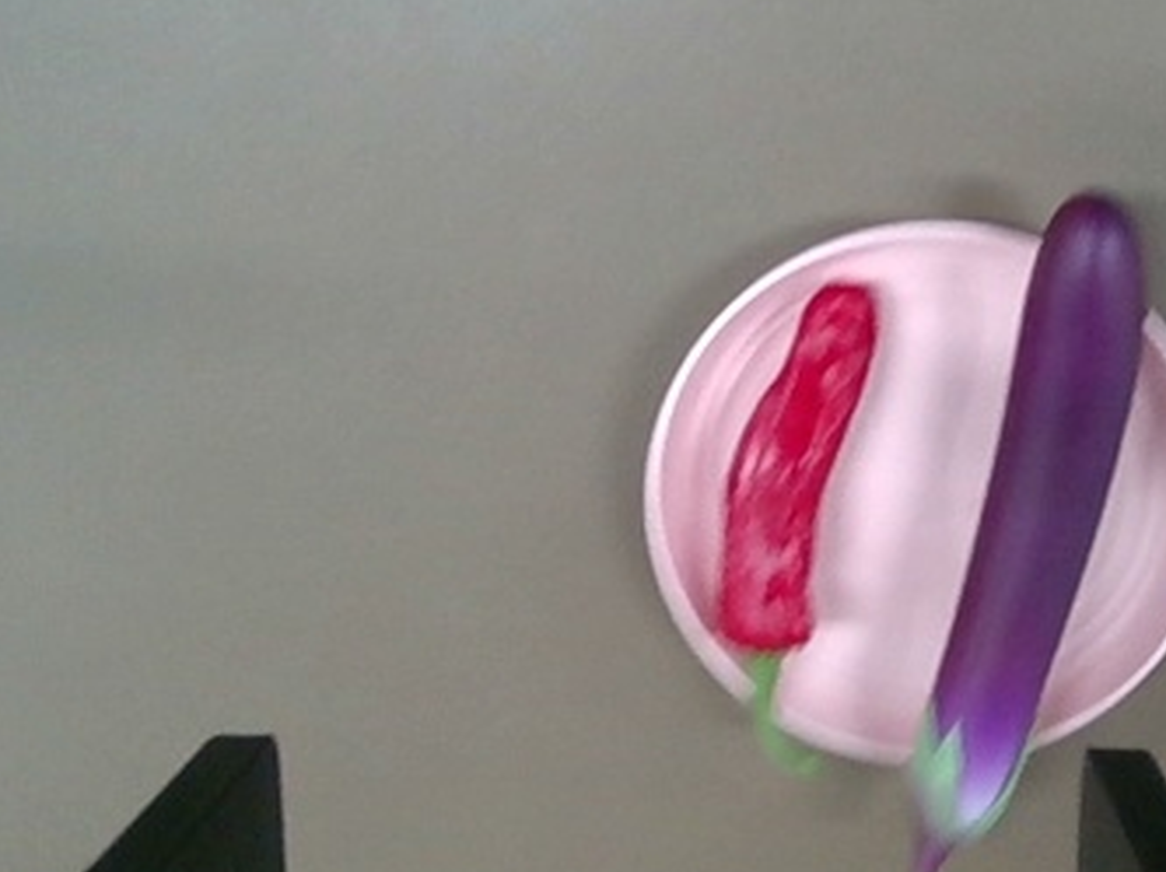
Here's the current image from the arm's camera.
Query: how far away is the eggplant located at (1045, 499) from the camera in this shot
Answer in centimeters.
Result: Around 43.1 centimeters.
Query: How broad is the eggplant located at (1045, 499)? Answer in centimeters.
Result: Around 3.7 centimeters.
